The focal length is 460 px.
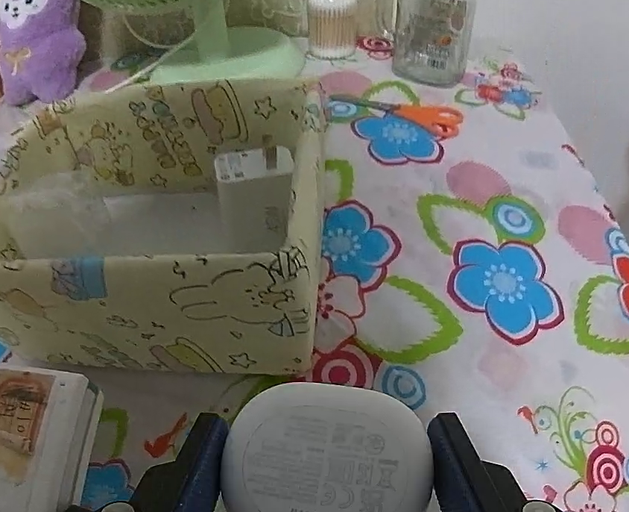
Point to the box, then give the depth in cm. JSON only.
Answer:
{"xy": [151, 303], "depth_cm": 18.7}

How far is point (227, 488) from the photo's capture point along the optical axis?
3.83 inches

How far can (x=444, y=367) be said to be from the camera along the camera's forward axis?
24.7 centimetres

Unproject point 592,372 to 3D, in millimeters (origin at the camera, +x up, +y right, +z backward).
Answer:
(-67, 172, -239)

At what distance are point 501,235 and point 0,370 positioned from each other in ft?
1.02

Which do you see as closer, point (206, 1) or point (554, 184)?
point (554, 184)

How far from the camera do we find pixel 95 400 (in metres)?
0.14

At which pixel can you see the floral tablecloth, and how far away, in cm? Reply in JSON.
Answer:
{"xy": [501, 273], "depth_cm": 29.0}

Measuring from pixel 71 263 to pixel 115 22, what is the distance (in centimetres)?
50.7

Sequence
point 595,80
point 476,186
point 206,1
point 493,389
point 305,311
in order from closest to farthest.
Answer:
point 305,311 → point 493,389 → point 476,186 → point 206,1 → point 595,80

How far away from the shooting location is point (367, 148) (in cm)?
37.9

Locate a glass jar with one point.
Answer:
(436, 17)

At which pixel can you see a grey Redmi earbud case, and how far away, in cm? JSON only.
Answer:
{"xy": [326, 471], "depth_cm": 9.5}

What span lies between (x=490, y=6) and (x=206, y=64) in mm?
368

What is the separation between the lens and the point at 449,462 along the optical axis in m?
0.09

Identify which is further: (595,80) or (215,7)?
(595,80)

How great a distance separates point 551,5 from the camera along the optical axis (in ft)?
1.62

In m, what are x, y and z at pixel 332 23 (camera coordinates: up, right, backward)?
(0.260, 0.018, -0.466)

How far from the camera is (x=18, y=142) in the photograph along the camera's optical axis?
248 mm

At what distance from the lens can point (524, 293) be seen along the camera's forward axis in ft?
0.92

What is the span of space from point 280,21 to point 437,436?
571 mm
